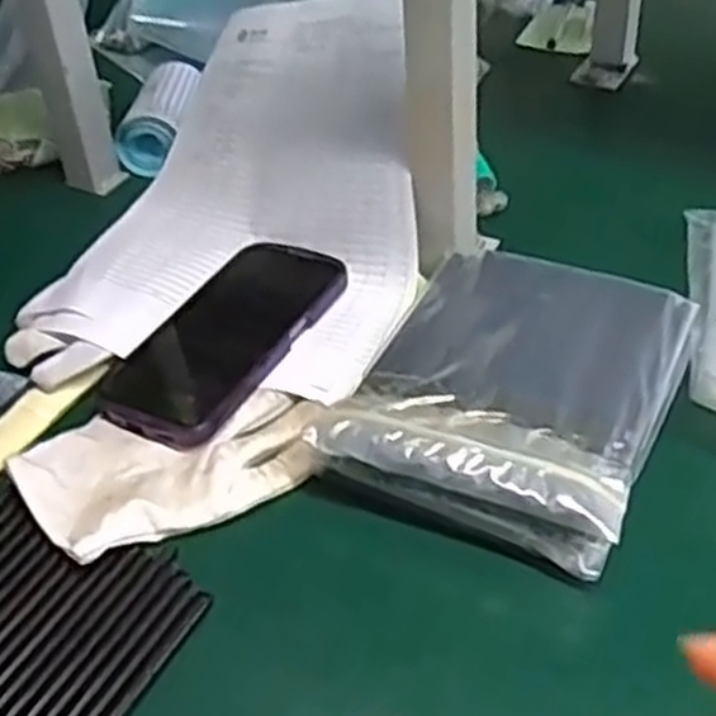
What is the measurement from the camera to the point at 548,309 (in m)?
0.558

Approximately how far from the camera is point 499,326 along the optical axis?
0.561 meters

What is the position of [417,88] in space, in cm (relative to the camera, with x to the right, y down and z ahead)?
(3.4, -15.3, 57.0)

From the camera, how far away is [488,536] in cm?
48.4

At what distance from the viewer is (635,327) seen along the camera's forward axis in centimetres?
54.2

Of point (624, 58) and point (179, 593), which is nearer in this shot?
point (179, 593)

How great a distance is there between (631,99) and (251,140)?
1.124 ft

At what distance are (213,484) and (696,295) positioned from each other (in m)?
0.317

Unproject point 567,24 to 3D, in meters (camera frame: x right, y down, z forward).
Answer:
(0.196, -0.313, 0.942)

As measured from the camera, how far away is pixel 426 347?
1.784 feet

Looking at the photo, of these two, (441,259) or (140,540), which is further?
(441,259)

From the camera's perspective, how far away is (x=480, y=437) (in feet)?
1.586

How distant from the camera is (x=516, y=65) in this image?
2.921 feet

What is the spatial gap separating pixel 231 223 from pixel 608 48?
0.382 metres

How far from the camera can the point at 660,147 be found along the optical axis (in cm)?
82.9

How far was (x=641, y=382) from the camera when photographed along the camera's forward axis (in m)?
0.513

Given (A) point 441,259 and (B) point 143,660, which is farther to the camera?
(A) point 441,259

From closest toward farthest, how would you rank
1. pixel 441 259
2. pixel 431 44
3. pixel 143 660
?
pixel 143 660 → pixel 431 44 → pixel 441 259

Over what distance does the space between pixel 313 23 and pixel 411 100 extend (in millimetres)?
179

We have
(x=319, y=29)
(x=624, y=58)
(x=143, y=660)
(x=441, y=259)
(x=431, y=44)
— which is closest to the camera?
(x=143, y=660)

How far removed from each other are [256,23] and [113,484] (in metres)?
0.387

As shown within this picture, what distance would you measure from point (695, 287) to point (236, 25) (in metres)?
0.390

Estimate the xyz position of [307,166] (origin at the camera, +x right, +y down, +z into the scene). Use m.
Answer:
(-0.035, -0.134, 0.702)
